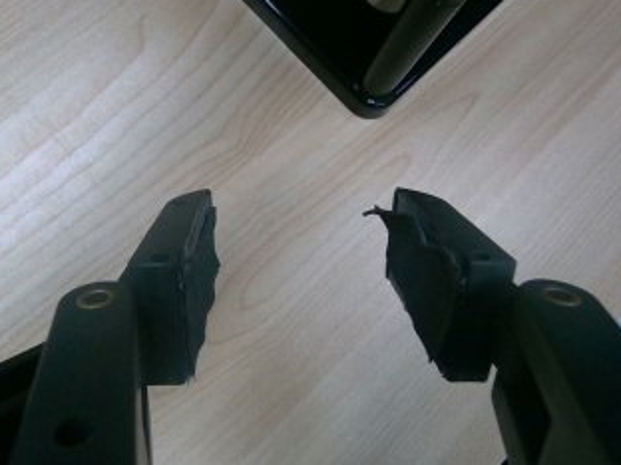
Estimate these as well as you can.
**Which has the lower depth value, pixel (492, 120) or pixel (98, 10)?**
Pixel (98, 10).

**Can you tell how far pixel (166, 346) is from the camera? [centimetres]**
About 8.0 centimetres.

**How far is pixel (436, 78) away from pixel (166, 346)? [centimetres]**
About 19.1 centimetres.

